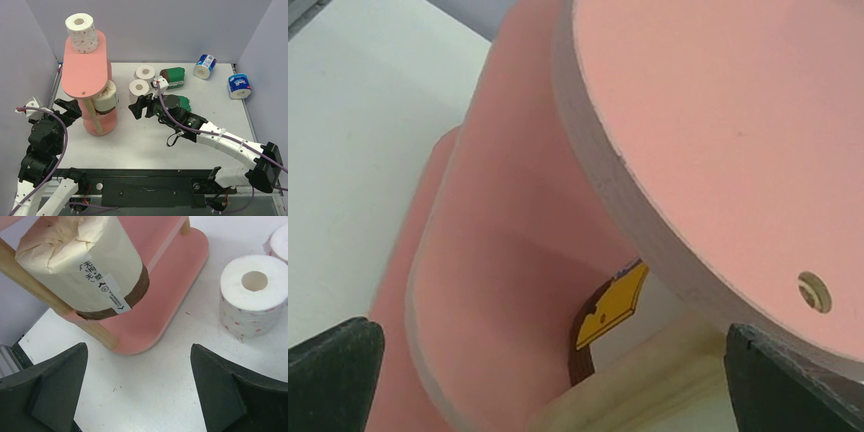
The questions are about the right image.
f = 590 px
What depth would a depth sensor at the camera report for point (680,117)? 0.181 m
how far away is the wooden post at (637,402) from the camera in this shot 0.213 m
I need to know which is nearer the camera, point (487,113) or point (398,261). point (487,113)
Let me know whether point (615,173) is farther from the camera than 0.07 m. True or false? true
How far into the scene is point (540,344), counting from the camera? 0.312 m
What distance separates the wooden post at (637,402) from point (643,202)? 0.094 m
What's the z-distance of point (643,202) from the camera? 0.154 m
